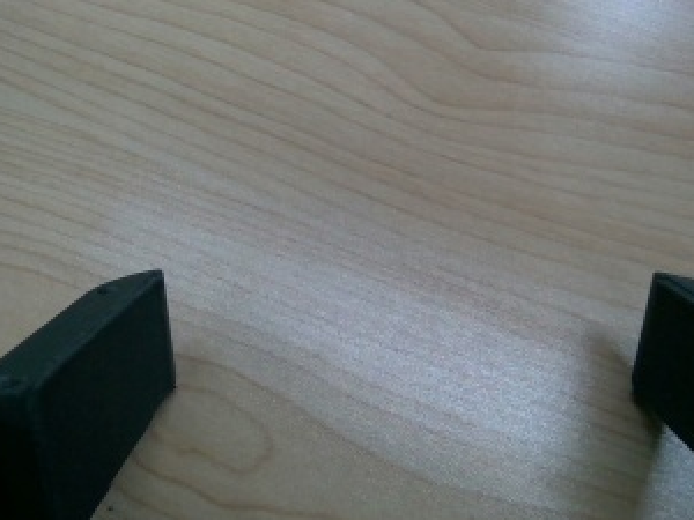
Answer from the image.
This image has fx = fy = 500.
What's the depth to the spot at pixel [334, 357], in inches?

4.0

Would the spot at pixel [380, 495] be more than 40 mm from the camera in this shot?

yep

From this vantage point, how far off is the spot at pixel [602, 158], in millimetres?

124

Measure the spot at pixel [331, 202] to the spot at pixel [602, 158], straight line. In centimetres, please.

6.8

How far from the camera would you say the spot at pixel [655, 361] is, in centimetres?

8.0

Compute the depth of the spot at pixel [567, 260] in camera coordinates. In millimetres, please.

112

